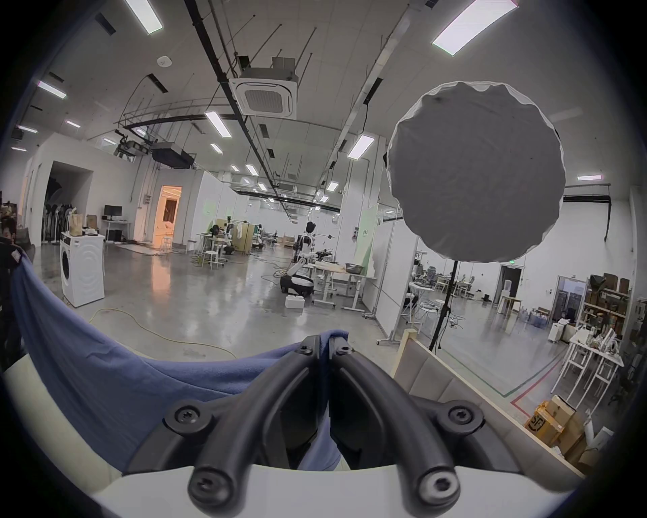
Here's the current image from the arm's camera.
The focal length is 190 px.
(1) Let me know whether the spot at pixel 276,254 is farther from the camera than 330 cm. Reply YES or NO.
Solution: YES
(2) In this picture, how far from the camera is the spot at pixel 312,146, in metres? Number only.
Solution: 6.002
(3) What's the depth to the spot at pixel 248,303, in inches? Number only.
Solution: 122.2
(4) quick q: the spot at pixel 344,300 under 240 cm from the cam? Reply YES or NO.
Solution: NO
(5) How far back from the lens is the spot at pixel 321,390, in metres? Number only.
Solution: 0.088
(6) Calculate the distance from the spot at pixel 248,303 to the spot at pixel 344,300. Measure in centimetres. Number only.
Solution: 213.0
